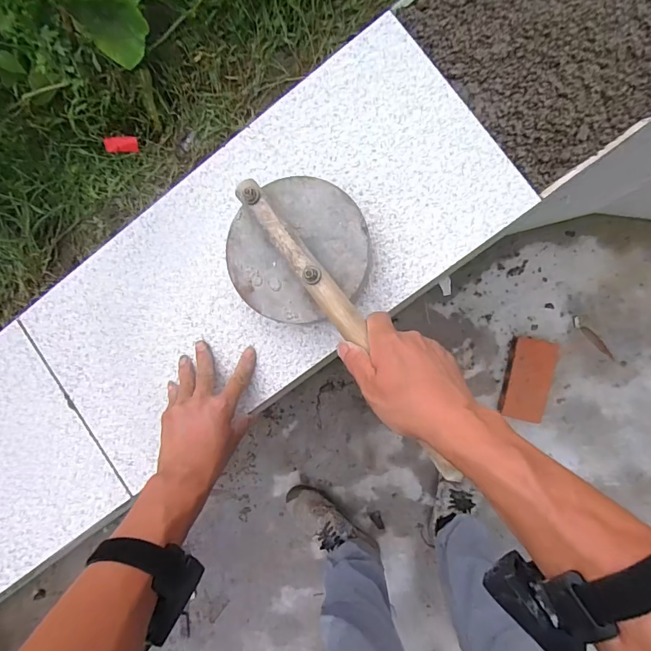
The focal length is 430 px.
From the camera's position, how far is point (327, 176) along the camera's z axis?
0.490 meters

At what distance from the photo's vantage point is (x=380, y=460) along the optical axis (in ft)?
3.450

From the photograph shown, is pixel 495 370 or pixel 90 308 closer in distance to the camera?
pixel 90 308

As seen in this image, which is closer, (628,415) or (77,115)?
(628,415)

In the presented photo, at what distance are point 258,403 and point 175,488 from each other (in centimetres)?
14.3

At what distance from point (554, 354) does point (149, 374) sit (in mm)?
880

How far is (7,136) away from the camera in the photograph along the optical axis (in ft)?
4.540

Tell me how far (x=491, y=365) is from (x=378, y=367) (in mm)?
777

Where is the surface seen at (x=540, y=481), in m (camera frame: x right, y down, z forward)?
(0.138, 0.100, 0.273)

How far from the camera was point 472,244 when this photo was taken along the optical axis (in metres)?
0.474

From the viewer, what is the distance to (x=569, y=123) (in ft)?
1.535

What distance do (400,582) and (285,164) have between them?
3.353ft

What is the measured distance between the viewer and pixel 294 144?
1.625 feet

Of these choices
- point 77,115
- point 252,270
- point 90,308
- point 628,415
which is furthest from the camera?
point 77,115

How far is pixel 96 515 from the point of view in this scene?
0.526 meters

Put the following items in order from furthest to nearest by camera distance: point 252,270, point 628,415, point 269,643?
1. point 269,643
2. point 628,415
3. point 252,270

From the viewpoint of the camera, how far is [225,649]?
1117 mm

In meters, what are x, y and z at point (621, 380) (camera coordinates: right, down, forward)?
(0.700, 0.129, 1.004)

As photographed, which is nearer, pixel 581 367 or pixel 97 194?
pixel 581 367

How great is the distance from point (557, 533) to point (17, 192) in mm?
1634

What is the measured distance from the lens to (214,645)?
111.3 centimetres

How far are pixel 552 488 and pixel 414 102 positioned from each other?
0.413 meters

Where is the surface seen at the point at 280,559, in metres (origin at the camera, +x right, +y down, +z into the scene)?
(-0.116, 0.596, 1.082)
